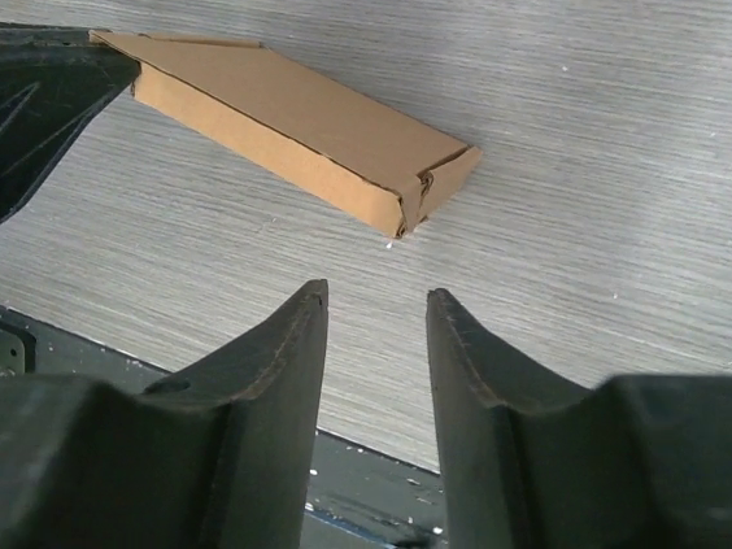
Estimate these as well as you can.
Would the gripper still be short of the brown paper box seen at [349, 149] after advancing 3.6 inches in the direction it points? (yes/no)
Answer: no
